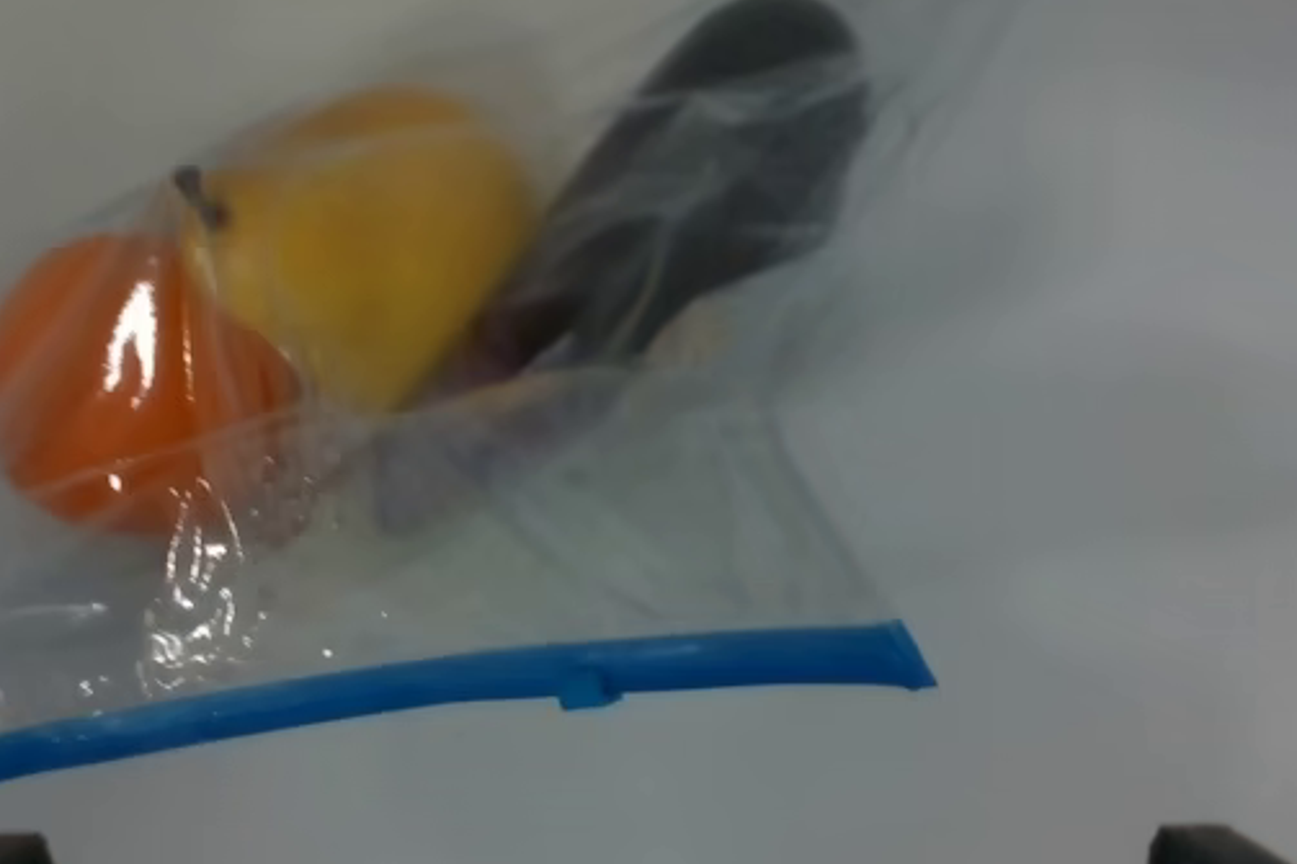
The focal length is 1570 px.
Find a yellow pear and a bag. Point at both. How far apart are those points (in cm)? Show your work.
Yellow pear: at (359, 238), depth ≈ 30.8 cm
Bag: at (382, 419), depth ≈ 32.5 cm
Offset in the image plane ≈ 3.4 cm
Depth offset = 32.5 − 30.8 = 1.7 cm
Distance = √(offset in the image plane² + depth offset²) = √(3.4² + 1.7²) = 3.8 cm
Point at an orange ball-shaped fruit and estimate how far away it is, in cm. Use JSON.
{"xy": [125, 395], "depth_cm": 34.3}
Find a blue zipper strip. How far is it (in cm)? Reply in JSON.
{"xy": [584, 677], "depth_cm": 30.6}
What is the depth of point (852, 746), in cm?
27.2
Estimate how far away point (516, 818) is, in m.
0.308
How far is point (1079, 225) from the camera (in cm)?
26.9
